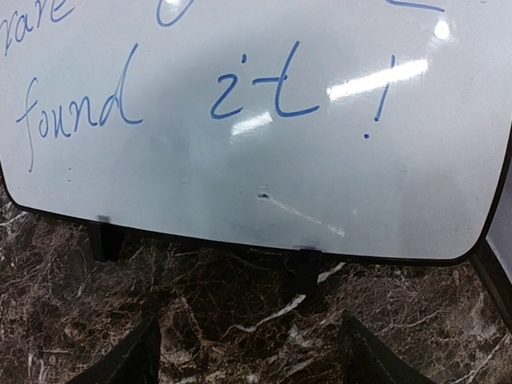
Expressed in the hand's own frame, the displacement to the whiteboard @ (328, 126) is two inches to the right, two inches up and three inches forward.
